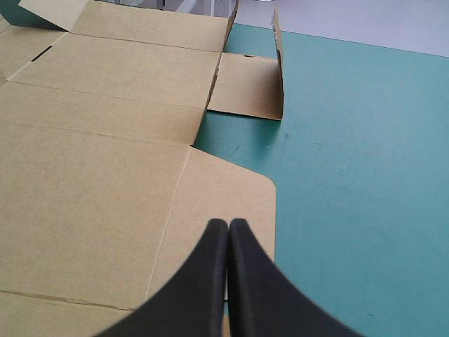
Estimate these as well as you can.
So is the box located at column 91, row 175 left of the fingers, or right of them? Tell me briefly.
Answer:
Going by the photo, left.
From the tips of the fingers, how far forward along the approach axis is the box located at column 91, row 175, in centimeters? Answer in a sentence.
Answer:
The box located at column 91, row 175 is 22.4 cm ahead.
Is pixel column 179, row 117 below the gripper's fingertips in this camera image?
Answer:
No.
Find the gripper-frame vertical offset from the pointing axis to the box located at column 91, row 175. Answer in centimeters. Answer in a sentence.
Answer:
Move the gripper 7.7 cm down.
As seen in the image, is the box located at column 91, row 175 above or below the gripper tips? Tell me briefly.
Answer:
In the image, the box located at column 91, row 175 is above the gripper tips.
